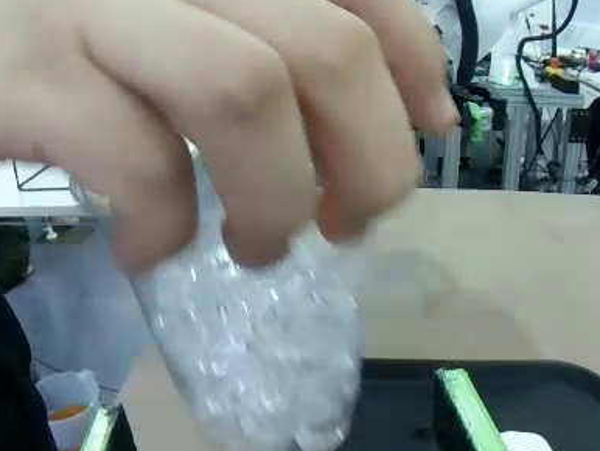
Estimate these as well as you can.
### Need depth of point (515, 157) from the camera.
227.6 centimeters

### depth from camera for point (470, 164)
261.0 centimeters

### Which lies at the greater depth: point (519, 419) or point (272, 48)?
Point (519, 419)

